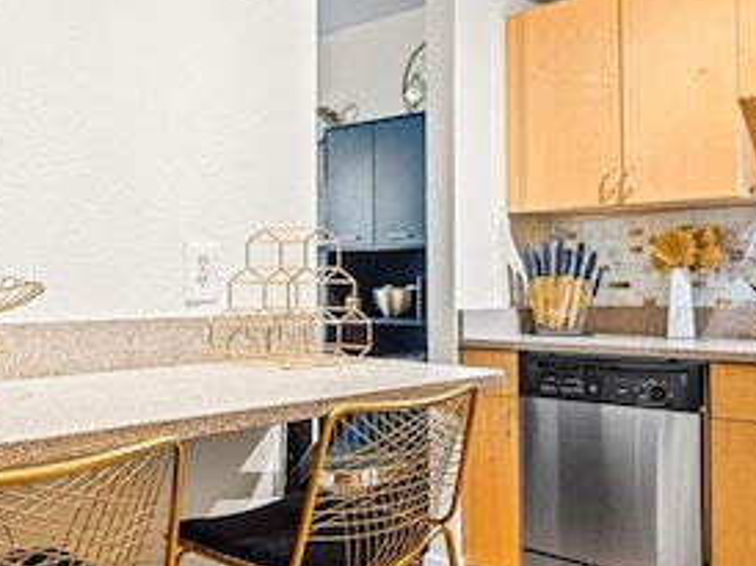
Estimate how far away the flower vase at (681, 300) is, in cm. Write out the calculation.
Edge pixels: (681, 267), (681, 341)
Real span ~ 26.8 cm
Span in the image = 341 - 267 = 74 px
Focal length ~ 830 px
Distance = focal length * real span / span in the image = 830 * 26.8 / 74 = 300.6 cm
